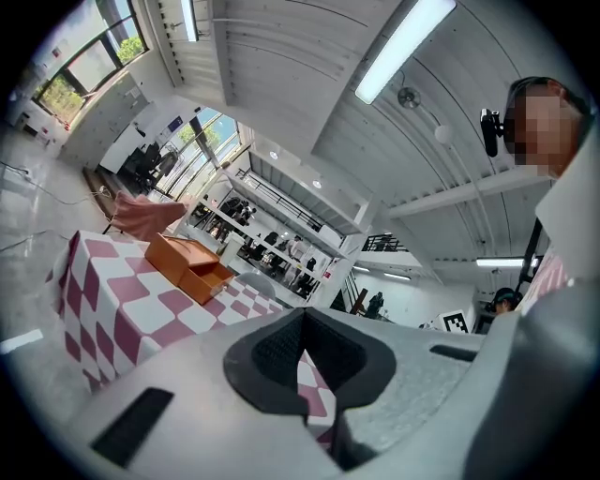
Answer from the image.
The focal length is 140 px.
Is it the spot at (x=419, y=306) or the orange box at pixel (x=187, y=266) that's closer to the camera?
the orange box at pixel (x=187, y=266)

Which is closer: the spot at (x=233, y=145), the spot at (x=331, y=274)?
the spot at (x=331, y=274)

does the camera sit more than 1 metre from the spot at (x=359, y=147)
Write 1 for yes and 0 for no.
1

